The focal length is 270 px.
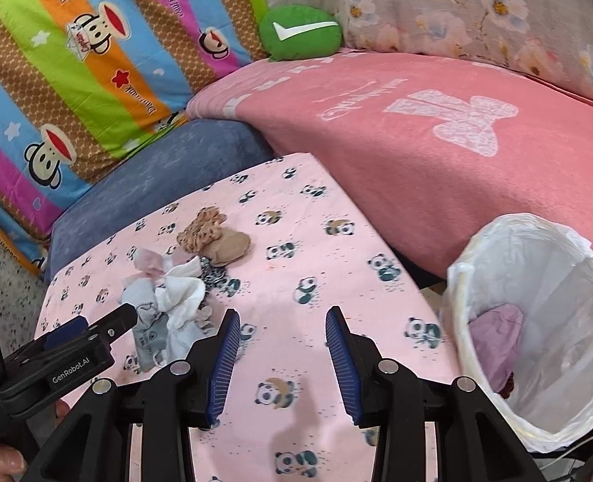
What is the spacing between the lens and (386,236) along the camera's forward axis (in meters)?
0.487

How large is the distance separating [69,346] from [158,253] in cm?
28.7

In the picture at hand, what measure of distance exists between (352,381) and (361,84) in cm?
64.1

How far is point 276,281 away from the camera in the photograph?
288 millimetres

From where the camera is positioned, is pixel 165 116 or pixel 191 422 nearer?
pixel 191 422

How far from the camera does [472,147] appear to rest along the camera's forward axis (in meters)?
0.300

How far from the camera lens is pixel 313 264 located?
290mm

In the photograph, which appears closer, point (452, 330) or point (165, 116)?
point (452, 330)

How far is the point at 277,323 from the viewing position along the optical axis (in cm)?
25.1

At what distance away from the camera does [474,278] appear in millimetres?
256

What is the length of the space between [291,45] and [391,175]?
2.914ft

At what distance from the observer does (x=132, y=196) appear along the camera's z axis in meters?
0.579

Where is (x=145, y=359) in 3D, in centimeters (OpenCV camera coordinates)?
(-16.9, 13.3, 24.8)

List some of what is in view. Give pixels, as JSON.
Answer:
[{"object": "bin", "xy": [541, 329]}]

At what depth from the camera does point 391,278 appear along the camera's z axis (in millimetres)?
254

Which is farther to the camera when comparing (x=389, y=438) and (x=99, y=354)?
(x=99, y=354)

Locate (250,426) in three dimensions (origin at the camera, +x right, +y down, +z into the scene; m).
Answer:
(-0.037, 0.156, 0.187)

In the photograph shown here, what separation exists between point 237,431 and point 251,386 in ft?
0.146
